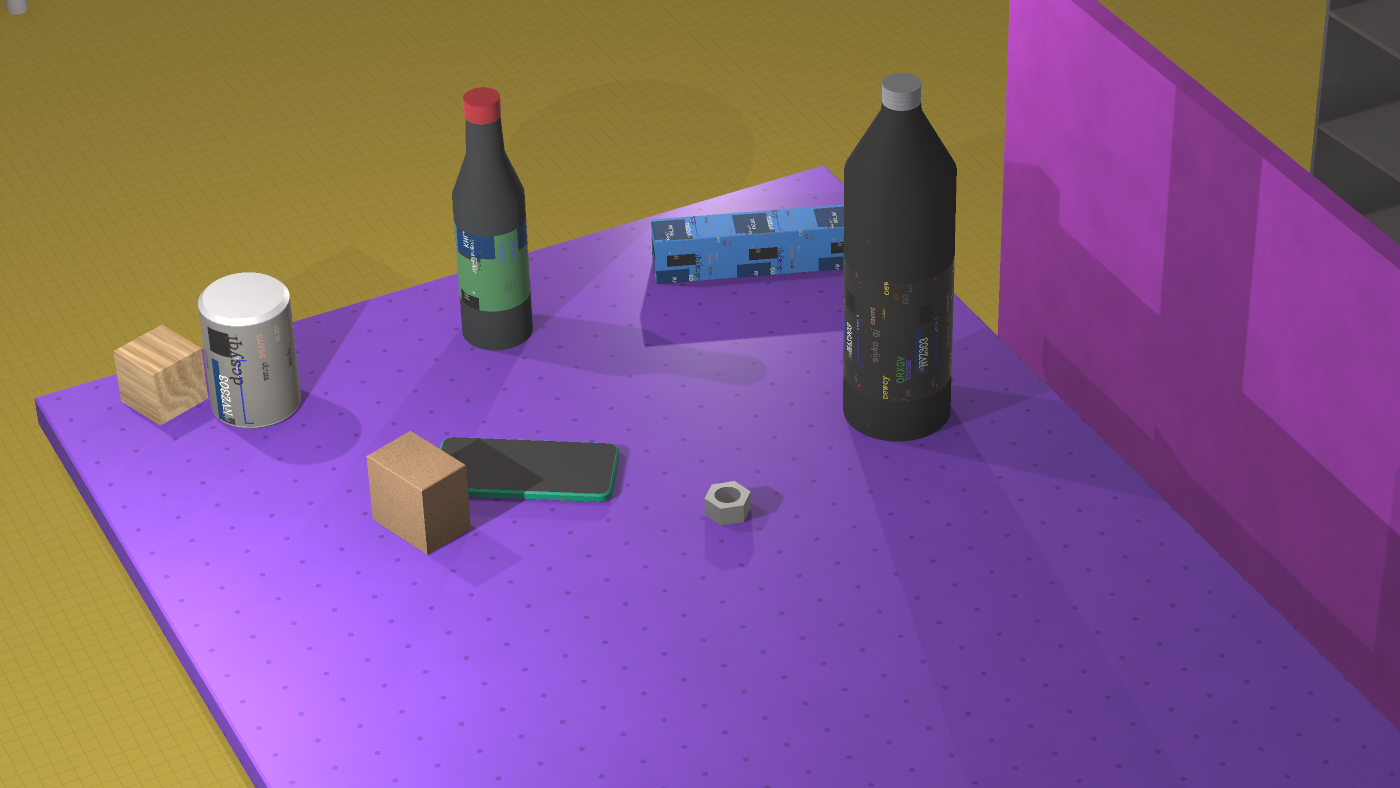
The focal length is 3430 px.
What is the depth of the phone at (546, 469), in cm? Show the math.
Physical size ≈ 12.0 cm
Opposite edges: (466, 466), (615, 473)
Size in the image = √((615 - 466)² + (473 - 466)²) = 149 px
Depth = focal length · physical size / size in the image = 3430 · 12.0 / 149 = 276.2 cm
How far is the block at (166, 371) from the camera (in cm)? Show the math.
Physical size ≈ 7.8 cm
Opposite edges: (121, 396), (201, 353)
Size in the image = √((201 - 121)² + (396 - 353)²) = 91 px
Depth = focal length · physical size / size in the image = 3430 · 7.8 / 91 = 294.0 cm
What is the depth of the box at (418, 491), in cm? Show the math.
Physical size ≈ 9.7 cm
Opposite edges: (367, 458), (470, 525)
Size in the image = √((470 - 367)² + (525 - 458)²) = 123 px
Depth = focal length · physical size / size in the image = 3430 · 9.7 / 123 = 270.5 cm
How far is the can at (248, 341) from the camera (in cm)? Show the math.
Physical size ≈ 12.7 cm
Opposite edges: (240, 273), (259, 427)
Size in the image = √((259 - 240)² + (427 - 273)²) = 155 px
Depth = focal length · physical size / size in the image = 3430 · 12.7 / 155 = 281.0 cm
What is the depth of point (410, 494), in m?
2.648
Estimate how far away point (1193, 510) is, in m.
3.091
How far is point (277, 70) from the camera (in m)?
4.465
